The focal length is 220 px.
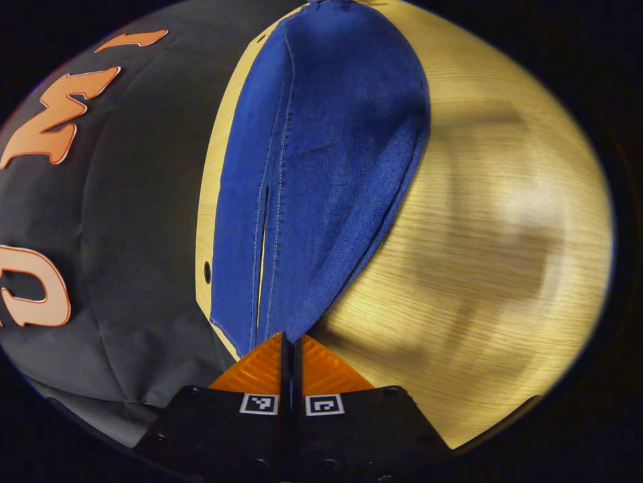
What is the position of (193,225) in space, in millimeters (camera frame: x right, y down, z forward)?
(-371, -57, 546)

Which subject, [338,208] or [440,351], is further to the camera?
[338,208]

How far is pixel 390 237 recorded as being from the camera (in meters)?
0.14

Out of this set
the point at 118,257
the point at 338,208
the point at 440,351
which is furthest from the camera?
the point at 118,257

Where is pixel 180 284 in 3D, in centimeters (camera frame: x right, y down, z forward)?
(-42.2, 14.7, 53.4)

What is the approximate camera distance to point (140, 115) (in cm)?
29.2

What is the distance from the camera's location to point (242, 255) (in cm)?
29.4

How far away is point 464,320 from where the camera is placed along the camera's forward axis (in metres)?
0.10

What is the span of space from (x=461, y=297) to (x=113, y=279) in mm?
658

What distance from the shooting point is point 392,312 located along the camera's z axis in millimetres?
135

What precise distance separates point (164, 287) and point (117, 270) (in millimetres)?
162

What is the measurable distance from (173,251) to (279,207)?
476 mm

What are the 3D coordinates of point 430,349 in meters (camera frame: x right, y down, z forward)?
(0.075, 0.079, 0.112)

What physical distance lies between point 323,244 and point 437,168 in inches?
4.38

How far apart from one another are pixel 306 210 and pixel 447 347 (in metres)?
0.17

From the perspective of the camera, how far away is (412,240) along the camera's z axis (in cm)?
12.9

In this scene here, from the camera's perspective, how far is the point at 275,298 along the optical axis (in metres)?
0.23

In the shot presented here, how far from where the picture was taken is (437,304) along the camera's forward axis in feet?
0.38

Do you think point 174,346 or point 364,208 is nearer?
point 364,208

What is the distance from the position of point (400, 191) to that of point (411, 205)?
0.041 ft

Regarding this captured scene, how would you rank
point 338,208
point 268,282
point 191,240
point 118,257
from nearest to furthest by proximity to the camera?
point 338,208
point 268,282
point 118,257
point 191,240

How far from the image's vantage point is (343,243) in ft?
0.51

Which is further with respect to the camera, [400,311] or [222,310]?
[222,310]
